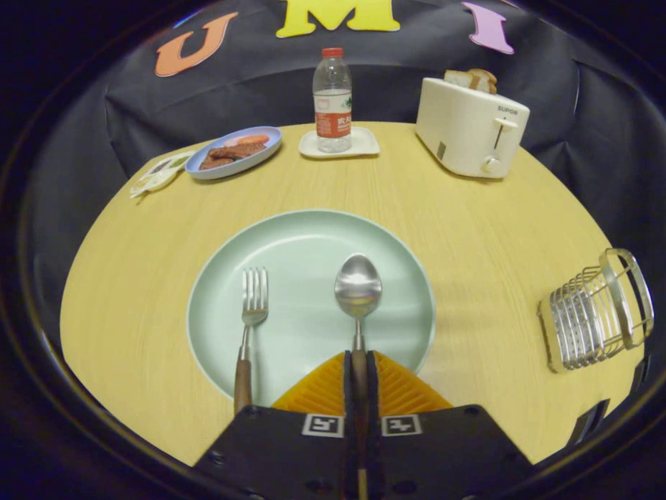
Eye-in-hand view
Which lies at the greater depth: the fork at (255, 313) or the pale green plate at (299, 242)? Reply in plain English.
It's the pale green plate.
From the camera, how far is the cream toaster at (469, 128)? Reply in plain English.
Close to 22.7 cm.
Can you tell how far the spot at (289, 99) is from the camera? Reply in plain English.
Looks like 52.6 cm.
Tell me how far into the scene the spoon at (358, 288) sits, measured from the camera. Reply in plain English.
The camera is 18.0 cm from the spoon at (358, 288).
